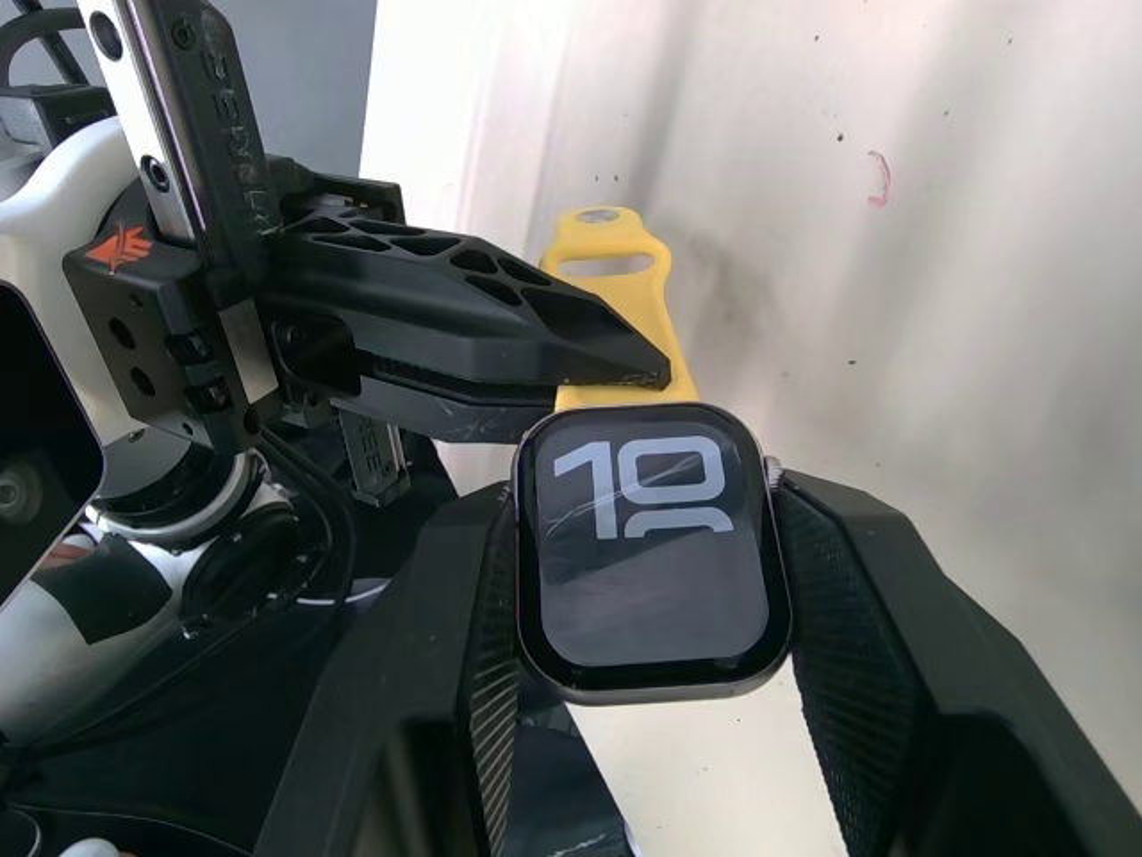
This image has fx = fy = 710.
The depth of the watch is 3.6 inches.
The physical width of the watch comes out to 1.3 inches.
